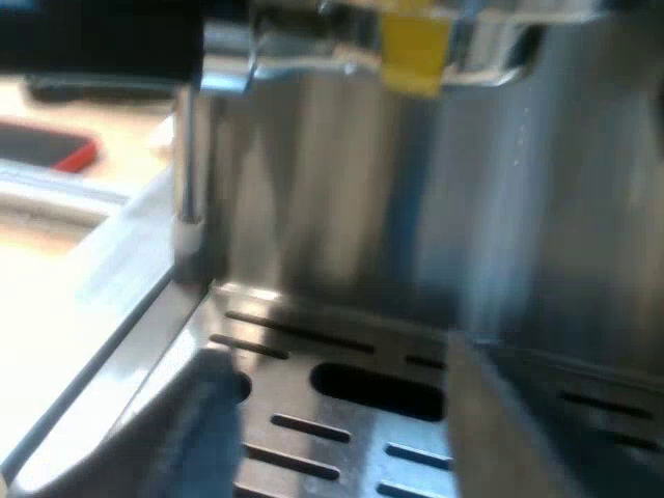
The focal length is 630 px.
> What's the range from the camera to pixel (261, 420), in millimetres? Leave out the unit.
226
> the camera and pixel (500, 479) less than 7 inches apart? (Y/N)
Y
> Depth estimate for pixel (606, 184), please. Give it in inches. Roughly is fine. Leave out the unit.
9
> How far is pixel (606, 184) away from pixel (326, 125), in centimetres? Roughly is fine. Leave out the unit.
10
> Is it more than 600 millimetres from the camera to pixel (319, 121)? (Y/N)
N
